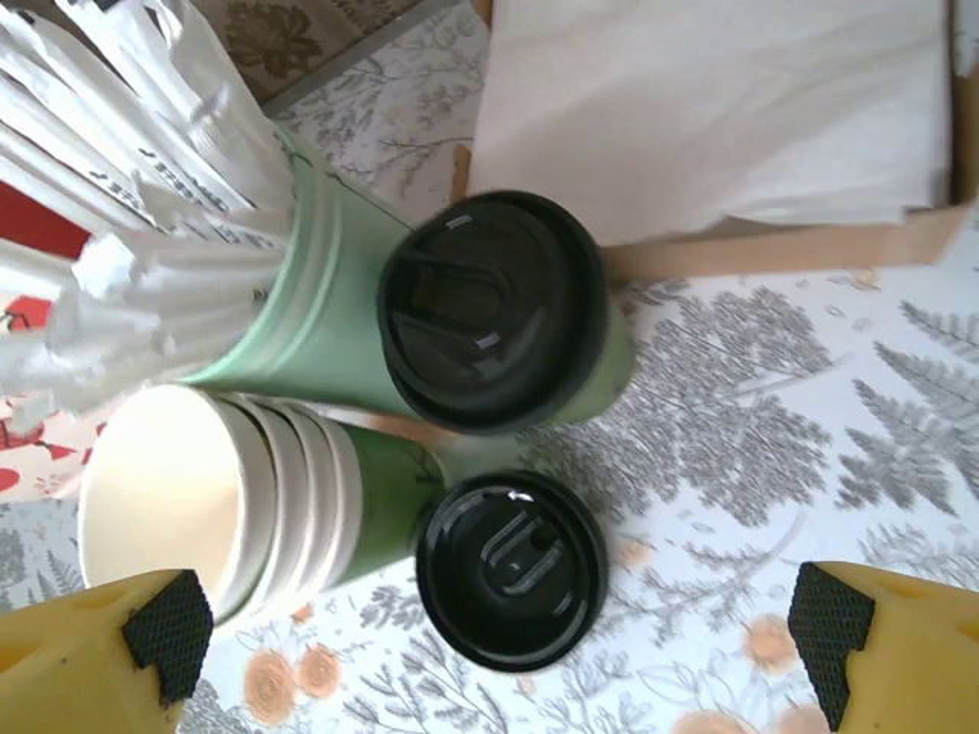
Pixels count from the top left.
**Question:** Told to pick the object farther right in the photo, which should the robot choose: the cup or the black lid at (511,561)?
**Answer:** the black lid

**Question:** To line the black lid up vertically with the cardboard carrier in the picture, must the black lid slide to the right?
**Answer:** yes

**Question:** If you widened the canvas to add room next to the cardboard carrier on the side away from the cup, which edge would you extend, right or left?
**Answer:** right

